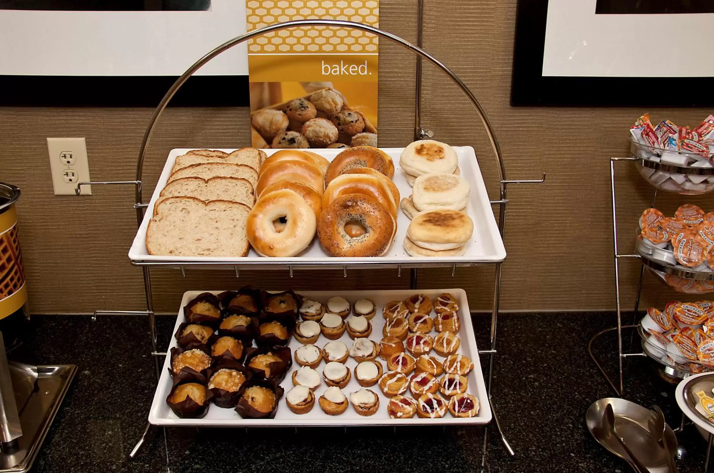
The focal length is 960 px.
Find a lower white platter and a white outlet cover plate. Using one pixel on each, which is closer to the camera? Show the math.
Lower white platter: at (317, 414), depth ≈ 138.2 cm
White outlet cover plate: at (61, 167), depth ≈ 163.1 cm
Depths: 138.2 < 163.1
Answer: lower white platter
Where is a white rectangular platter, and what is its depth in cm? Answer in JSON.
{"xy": [398, 254], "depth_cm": 136.5}
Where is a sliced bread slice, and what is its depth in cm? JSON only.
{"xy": [198, 228], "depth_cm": 138.3}
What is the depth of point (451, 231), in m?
1.33
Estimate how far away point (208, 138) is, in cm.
162.0
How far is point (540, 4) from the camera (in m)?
1.52
